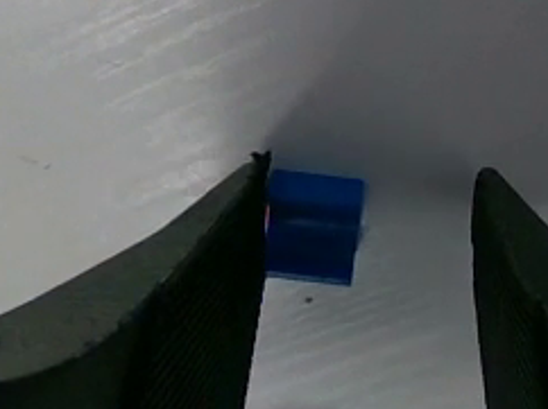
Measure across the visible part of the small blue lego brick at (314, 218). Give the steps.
Real span ≈ 1.8 cm
Edge pixels: (308, 279), (319, 175)
Span in pixels = sqrt((319 - 308)^2 + (279 - 175)^2) = 105 px
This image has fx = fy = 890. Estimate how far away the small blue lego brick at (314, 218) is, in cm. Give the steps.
Distance = focal length * real span / span in pixels = 890 * 1.8 / 105 = 15.3 cm
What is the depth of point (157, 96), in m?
0.145
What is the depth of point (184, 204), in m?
0.153
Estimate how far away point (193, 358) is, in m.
0.098
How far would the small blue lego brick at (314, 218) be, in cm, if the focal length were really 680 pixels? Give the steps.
Distance = focal length * real span / span in pixels = 680 * 1.8 / 105 = 11.7 cm
